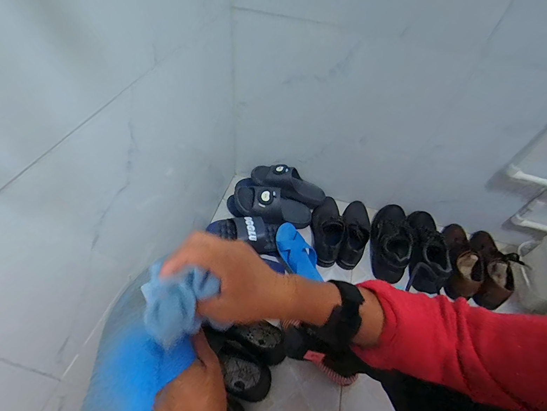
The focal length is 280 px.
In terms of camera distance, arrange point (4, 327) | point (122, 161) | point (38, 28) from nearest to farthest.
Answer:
point (38, 28), point (4, 327), point (122, 161)

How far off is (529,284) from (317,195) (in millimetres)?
702

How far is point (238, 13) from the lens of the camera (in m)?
0.752

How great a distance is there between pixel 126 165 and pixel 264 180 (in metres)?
0.567

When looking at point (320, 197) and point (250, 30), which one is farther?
point (320, 197)

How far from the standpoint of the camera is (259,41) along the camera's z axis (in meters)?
0.785

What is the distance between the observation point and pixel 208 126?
0.965 meters

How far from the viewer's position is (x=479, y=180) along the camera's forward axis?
90.2 cm

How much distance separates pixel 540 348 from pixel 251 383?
0.591 m

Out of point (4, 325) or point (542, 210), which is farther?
point (542, 210)

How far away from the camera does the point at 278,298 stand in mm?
278

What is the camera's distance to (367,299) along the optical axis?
0.305 m

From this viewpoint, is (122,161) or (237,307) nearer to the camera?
(237,307)

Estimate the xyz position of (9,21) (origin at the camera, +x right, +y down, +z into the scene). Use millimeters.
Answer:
(-235, -164, 250)

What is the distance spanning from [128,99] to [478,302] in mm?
1232

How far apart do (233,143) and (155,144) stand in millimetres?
267

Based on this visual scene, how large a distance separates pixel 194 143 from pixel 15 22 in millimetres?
727

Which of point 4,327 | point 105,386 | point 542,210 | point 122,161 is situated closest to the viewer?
point 105,386

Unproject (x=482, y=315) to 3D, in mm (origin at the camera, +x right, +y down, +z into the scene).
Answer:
(218, 115, 292)

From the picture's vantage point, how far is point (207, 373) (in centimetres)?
27.0

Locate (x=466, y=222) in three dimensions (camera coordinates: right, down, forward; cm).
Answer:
(72.9, 6.3, 105.7)

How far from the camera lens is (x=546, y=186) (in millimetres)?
850

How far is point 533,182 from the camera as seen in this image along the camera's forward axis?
33.52 inches
